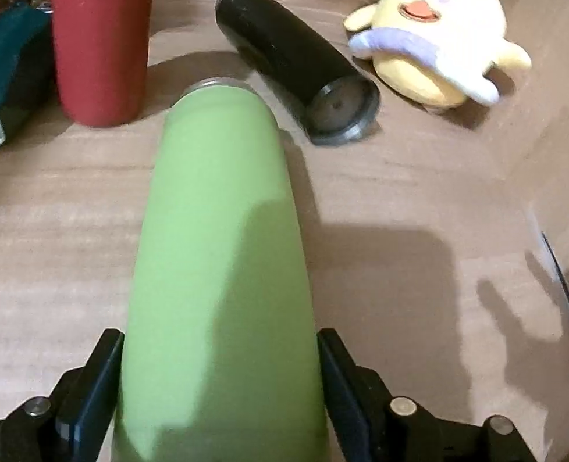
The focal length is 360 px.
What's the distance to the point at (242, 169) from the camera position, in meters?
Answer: 0.125 meters.
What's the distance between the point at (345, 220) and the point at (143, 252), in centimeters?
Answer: 13.8 centimeters.
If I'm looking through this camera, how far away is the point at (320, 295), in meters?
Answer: 0.179 meters.
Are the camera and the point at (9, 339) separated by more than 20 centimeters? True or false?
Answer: False.
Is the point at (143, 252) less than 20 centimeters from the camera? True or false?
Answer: True.
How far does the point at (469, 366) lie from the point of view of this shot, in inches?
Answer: 7.2 inches.
